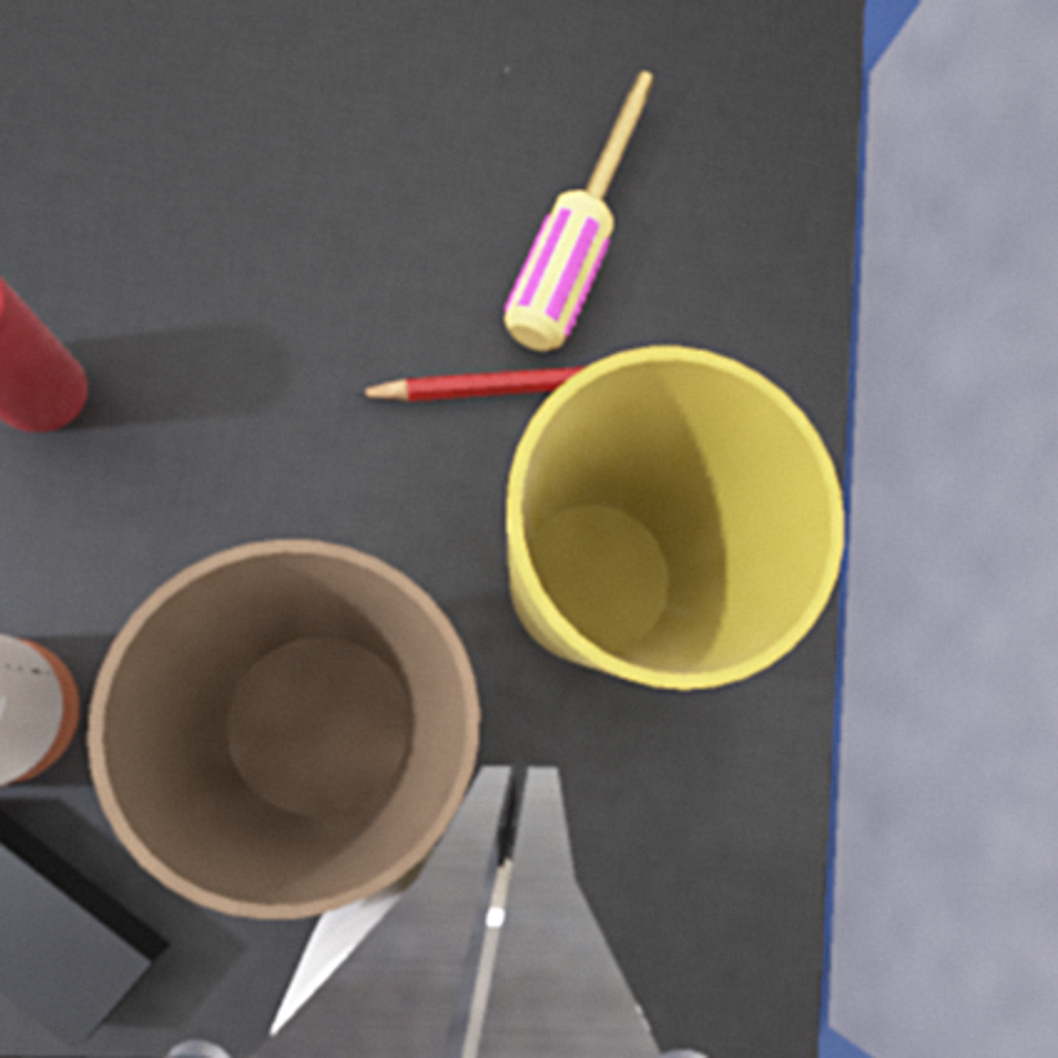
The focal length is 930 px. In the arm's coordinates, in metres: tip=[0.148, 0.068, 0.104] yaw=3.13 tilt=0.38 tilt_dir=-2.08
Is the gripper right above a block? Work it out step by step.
Block: pixel (21, 919)
Where the gripper would land: (457, 751)
Gap right in the picture ≈ -0.122 m
Gap up in the picture ≈ -0.046 m
Picture right, in the arm's axes = (cos(yaw), sin(yaw)) = (cos(3.13), sin(3.13)) = (-1.000, 0.012)
Picture up, in the arm's axes = (-sin(yaw), cos(yaw)) = (-0.012, -1.000)
Move = gap right × picture right + gap up × picture up = -0.122 × (-1.000, 0.012) + (-0.046) × (-0.012, -1.000) = (0.123, 0.045) m
New position = tip + move = (0.148, 0.068) + (0.123, 0.045) = (0.271, 0.113) m
Length of the move = √(0.123² + 0.045²) = 0.131 m
Lined up (within 0.02 m)? 0.131 ≥ 0.02, so no
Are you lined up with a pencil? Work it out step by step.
Pencil: pixel (474, 384)
Where the gripper would land: (457, 751)
Gap right in the picture ≈ 0.002 m
Gap up in the picture ≈ 0.127 m
Picture right, in the arm's axes = (cos(yaw), sin(yaw)) = (cos(3.13), sin(3.13)) = (-1.000, 0.012)
Picture up, in the arm's axes = (-sin(yaw), cos(yaw)) = (-0.012, -1.000)
Move = gap right × picture right + gap up × picture up = 0.002 × (-1.000, 0.012) + 0.127 × (-0.012, -1.000) = (-0.004, -0.127) m
New position = tip + move = (0.148, 0.068) + (-0.004, -0.127) = (0.144, -0.059) m
Length of the move = √((-0.004)² + (-0.127)²) = 0.127 m
Lined up (within 0.02 m)? 0.127 ≥ 0.02, so no
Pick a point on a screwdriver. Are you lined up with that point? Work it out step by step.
Screwdriver: pixel (571, 245)
Where the gripper would land: (457, 751)
Gap right in the picture ≈ 0.032 m
Gap up in the picture ≈ 0.173 m
Picture right, in the arm's axes = (cos(yaw), sin(yaw)) = (cos(3.13), sin(3.13)) = (-1.000, 0.012)
Picture up, in the arm's axes = (-sin(yaw), cos(yaw)) = (-0.012, -1.000)
Move = gap right × picture right + gap up × picture up = 0.032 × (-1.000, 0.012) + 0.173 × (-0.012, -1.000) = (-0.034, -0.173) m
New position = tip + move = (0.148, 0.068) + (-0.034, -0.173) = (0.114, -0.105) m
Length of the move = √((-0.034)² + (-0.173)²) = 0.176 m
Lined up (within 0.02 m)? 0.176 ≥ 0.02, so no
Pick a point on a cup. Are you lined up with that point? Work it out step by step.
Cup: pixel (282, 730)
Where the gripper would land: (457, 751)
Gap right in the picture ≈ -0.057 m
Gap up in the picture ≈ 0.006 m
Picture right, in the arm's axes = (cos(yaw), sin(yaw)) = (cos(3.13), sin(3.13)) = (-1.000, 0.012)
Picture up, in the arm's axes = (-sin(yaw), cos(yaw)) = (-0.012, -1.000)
Move = gap right × picture right + gap up × picture up = -0.057 × (-1.000, 0.012) + 0.006 × (-0.012, -1.000) = (0.057, -0.007) m
New position = tip + move = (0.148, 0.068) + (0.057, -0.007) = (0.205, 0.061) m
Length of the move = √(0.057² + (-0.007)²) = 0.057 m
Lined up (within 0.02 m)? 0.057 ≥ 0.02, so no
